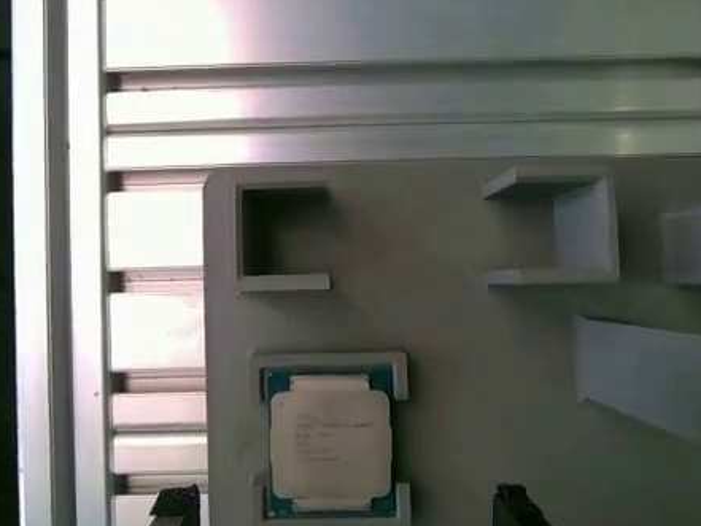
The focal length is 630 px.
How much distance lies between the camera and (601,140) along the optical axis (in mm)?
256

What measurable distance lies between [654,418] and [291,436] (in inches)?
4.62

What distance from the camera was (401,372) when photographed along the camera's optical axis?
0.757ft

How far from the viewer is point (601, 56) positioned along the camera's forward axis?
0.257 metres

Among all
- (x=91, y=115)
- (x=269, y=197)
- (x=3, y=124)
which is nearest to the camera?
(x=269, y=197)

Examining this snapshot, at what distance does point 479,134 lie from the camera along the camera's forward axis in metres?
0.254

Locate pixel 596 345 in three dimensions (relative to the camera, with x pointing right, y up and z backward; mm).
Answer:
(89, -30, -235)

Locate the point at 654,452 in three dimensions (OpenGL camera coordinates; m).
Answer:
(0.116, -0.073, -0.250)

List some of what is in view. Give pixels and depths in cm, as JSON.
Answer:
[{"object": "grey tray", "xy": [471, 348], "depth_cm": 24.5}, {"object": "cpu", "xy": [333, 447], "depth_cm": 22.6}]

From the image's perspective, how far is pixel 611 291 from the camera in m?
0.250

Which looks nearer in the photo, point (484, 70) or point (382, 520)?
point (382, 520)

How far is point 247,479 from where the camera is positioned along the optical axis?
238 mm

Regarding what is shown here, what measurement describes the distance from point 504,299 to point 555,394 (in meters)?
0.041

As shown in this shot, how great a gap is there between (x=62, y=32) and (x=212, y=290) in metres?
0.122

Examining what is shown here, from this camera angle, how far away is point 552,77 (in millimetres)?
256

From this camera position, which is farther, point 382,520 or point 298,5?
point 298,5

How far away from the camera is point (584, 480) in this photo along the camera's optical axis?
24.7cm

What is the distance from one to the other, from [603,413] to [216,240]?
16.3 centimetres
